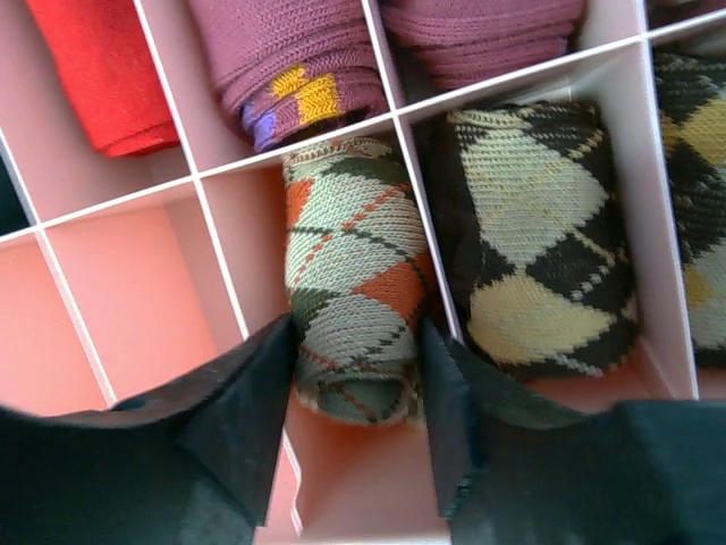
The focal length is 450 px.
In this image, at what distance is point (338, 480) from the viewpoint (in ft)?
0.499

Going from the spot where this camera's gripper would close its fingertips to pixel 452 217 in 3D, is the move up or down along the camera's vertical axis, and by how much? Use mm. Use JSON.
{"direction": "up", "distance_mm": 34}

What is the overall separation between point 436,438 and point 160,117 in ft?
0.435

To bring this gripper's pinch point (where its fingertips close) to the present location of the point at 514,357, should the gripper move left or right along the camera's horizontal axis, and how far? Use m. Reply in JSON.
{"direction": "right", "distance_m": 0.049}

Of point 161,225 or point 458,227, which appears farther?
point 161,225

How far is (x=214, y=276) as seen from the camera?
20.5 cm

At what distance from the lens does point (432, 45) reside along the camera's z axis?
12.4 centimetres

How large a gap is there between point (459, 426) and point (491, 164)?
77mm

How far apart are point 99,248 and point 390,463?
0.428 feet

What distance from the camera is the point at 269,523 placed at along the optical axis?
0.145m

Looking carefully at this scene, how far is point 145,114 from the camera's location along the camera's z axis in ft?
0.483

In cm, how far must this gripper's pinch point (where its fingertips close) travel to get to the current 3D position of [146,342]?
8.7

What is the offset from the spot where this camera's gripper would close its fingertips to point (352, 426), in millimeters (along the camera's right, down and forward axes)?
(-2, 42, 23)

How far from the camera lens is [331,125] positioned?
13.1 cm

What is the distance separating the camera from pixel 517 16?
0.114m

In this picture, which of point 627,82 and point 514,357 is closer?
point 627,82

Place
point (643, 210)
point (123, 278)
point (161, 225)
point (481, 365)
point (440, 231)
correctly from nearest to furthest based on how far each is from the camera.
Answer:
point (481, 365), point (643, 210), point (440, 231), point (123, 278), point (161, 225)

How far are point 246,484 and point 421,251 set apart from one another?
3.06 inches

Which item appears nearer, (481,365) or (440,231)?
(481,365)

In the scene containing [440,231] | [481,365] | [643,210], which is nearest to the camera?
[481,365]

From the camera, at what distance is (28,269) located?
0.189 meters

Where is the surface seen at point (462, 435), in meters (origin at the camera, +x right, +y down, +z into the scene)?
(0.016, 0.029, 0.077)

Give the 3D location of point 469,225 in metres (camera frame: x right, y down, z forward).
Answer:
(0.029, -0.013, 0.132)

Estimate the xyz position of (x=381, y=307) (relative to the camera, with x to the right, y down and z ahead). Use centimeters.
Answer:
(0.3, 1.1, 13.0)

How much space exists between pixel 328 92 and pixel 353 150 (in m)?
0.017

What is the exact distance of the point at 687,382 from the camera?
0.119 metres

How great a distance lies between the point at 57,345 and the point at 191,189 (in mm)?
110
